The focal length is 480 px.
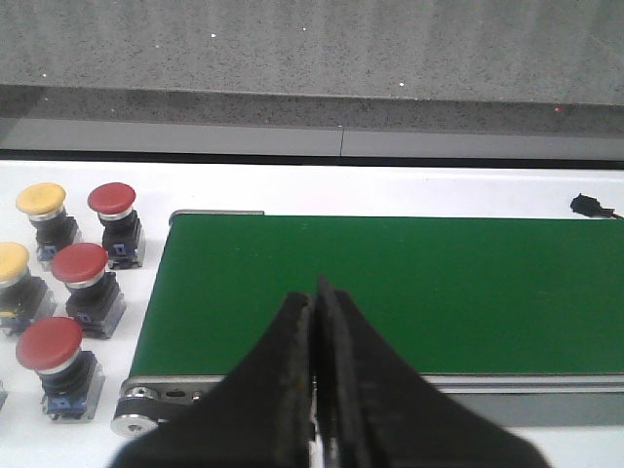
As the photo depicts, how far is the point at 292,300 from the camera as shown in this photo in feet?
0.38

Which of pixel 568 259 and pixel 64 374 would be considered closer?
pixel 64 374

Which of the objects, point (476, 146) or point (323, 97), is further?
point (476, 146)

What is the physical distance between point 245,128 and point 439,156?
24.3 cm

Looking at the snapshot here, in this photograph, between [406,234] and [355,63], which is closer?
[406,234]

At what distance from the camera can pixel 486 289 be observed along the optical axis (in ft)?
1.18

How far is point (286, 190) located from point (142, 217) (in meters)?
0.16

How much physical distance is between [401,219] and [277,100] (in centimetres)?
20.5

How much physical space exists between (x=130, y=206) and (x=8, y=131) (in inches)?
9.76

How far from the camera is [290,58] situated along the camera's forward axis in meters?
0.59

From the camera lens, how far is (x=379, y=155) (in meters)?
0.59

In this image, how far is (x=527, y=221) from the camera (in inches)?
16.56

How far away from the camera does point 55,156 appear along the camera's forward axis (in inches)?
22.56

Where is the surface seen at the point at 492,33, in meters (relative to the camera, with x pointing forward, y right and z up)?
(0.689, 0.257, 0.255)

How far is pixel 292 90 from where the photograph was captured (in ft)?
1.73

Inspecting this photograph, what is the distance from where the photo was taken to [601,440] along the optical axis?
1.144 ft

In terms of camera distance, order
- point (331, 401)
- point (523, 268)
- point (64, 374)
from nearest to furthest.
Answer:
point (331, 401) < point (64, 374) < point (523, 268)

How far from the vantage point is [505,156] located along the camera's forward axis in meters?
0.60

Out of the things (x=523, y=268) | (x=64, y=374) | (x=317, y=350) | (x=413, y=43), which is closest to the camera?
(x=317, y=350)

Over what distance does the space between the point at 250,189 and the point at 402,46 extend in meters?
0.29

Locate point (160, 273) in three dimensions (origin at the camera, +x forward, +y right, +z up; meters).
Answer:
(0.360, -0.114, -0.046)

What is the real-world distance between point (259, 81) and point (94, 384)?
1.135ft

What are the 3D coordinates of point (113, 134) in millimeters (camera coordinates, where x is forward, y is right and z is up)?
(554, -230, 90)
